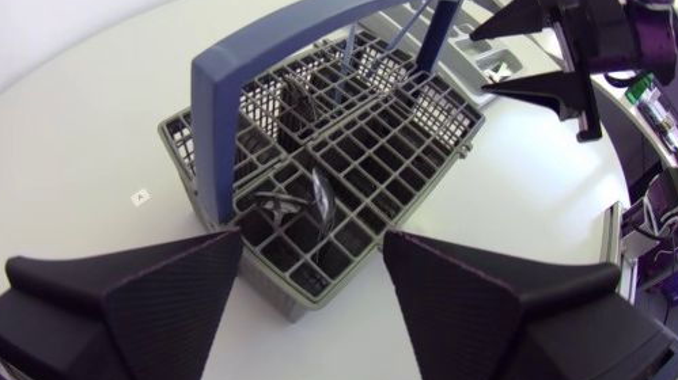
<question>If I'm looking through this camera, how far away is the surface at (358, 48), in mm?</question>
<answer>257 mm</answer>
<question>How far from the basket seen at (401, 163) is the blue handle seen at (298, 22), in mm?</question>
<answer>125 mm</answer>
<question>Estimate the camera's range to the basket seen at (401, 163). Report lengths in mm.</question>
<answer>198 mm</answer>
